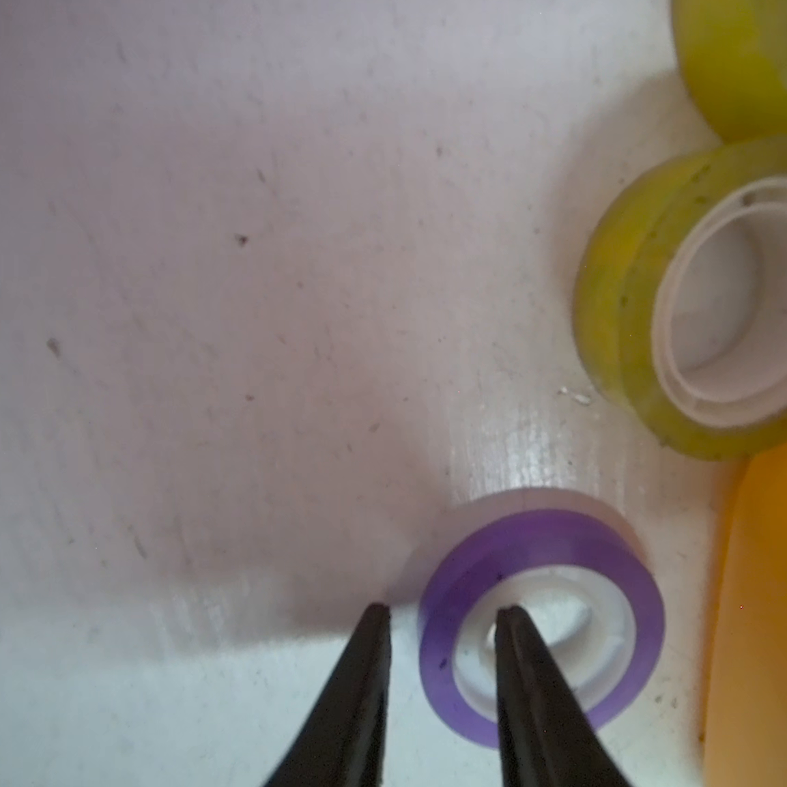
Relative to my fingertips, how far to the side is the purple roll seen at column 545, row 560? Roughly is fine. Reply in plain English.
Seen from the wrist camera, the purple roll is offset from the fingertips by 2 cm right.

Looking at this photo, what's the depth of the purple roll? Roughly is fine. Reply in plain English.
The camera is separated from the purple roll by 9 cm.

